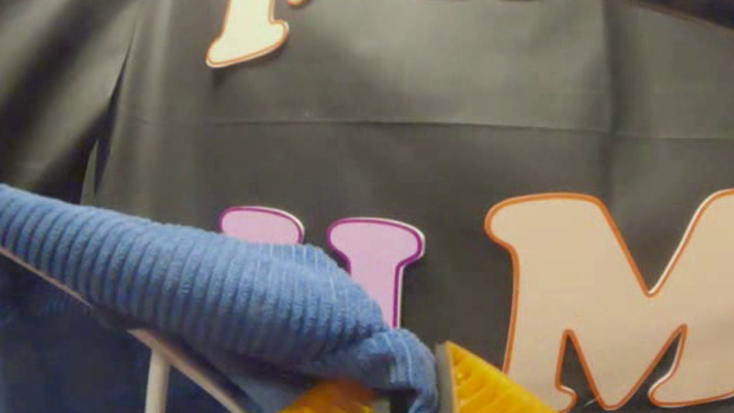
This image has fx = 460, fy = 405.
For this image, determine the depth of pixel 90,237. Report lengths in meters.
Roughly 0.110 meters.
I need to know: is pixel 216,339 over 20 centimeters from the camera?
nope
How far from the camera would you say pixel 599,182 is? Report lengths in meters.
Roughly 0.429 meters from the viewpoint.
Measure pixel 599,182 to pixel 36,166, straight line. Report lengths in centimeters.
roughly 82.2 centimeters
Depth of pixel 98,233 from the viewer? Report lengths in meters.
About 0.112 meters from the camera.
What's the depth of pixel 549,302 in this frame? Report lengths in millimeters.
About 423 millimeters.
